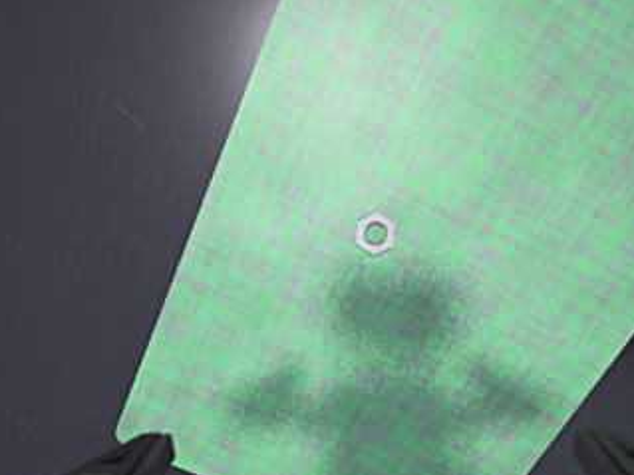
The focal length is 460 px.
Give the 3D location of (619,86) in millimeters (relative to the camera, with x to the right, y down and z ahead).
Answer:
(196, -93, 297)

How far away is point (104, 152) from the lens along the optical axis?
1.113ft

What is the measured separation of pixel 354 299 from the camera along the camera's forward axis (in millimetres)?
336

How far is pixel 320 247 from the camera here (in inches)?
13.09

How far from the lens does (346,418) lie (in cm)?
35.3

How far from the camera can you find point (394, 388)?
345mm

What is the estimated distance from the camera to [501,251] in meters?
0.320

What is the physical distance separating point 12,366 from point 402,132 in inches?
13.80

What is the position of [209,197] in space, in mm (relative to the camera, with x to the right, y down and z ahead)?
(-71, -22, 335)

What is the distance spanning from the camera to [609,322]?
32.0cm

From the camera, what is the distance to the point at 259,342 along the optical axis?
0.349m
